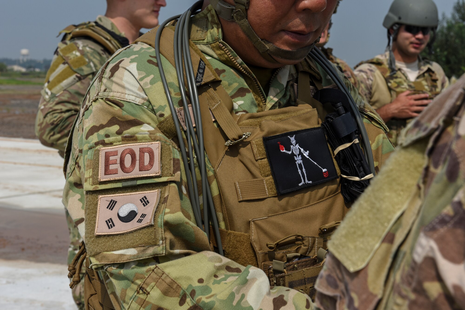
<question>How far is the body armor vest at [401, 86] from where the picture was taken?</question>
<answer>It's about 239.4 cm away.</answer>
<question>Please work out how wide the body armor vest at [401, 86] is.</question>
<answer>Something like 29.5 cm.</answer>
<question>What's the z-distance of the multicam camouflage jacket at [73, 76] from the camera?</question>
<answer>Roughly 187.9 cm.</answer>
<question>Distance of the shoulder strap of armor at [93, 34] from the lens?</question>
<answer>Somewhere near 195.5 cm.</answer>
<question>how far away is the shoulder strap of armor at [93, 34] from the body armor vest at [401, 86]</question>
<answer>Straight line: 106.9 cm.</answer>
